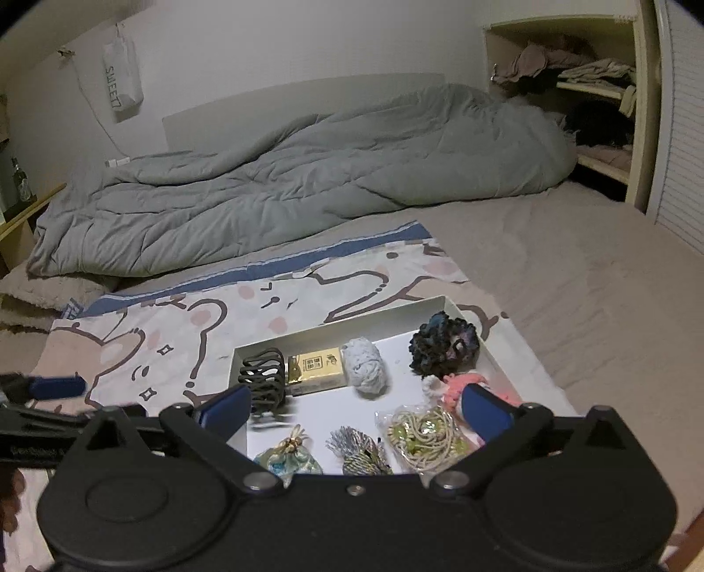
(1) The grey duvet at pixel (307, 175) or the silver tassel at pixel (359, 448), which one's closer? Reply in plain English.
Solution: It looks like the silver tassel is nearer.
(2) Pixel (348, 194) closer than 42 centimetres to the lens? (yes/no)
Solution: no
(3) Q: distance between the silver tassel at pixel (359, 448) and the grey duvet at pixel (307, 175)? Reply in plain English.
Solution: My estimate is 73.6 centimetres.
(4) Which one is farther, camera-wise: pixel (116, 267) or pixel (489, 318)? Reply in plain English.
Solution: That would be pixel (116, 267).
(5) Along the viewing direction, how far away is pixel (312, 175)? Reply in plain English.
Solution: Estimated at 83.0 centimetres.
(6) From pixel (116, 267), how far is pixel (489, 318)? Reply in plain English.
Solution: I'd say 88.8 centimetres.
